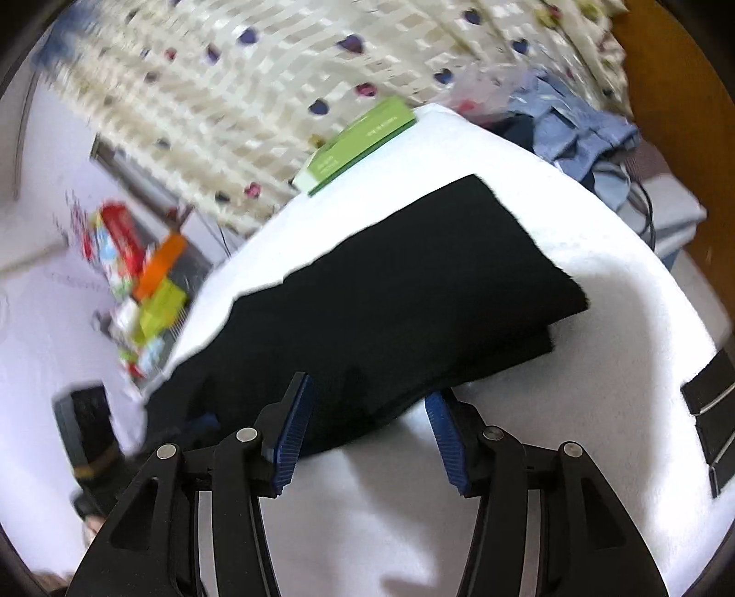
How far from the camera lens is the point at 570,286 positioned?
0.312 feet

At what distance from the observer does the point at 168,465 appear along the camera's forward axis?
0.187ft

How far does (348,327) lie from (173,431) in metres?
0.213

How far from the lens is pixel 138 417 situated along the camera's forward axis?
923 millimetres

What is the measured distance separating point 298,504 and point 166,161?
0.801 metres

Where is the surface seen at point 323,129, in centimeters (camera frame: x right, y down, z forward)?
(-10.3, -43.3, 58.1)

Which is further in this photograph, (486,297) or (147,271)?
(147,271)

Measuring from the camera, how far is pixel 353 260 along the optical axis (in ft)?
0.714

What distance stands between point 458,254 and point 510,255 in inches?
1.24

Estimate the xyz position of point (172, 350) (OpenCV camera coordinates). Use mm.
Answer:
(-546, 118, 660)

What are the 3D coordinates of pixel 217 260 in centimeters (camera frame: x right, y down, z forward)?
(-54.8, -17.9, 93.0)

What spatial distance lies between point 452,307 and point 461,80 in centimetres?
60.1

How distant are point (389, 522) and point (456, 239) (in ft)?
0.499

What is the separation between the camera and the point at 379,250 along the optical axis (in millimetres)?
203

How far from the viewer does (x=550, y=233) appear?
124 mm

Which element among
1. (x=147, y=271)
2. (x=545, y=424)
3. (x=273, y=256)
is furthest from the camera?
(x=147, y=271)

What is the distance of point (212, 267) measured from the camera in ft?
3.062

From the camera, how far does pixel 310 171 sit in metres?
0.442

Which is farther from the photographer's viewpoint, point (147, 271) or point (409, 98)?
point (147, 271)

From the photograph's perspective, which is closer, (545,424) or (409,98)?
(545,424)

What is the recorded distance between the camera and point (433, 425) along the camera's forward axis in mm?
102

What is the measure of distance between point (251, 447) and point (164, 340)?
802mm

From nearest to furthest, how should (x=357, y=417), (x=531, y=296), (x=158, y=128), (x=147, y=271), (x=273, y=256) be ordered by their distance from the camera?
(x=531, y=296), (x=357, y=417), (x=273, y=256), (x=158, y=128), (x=147, y=271)
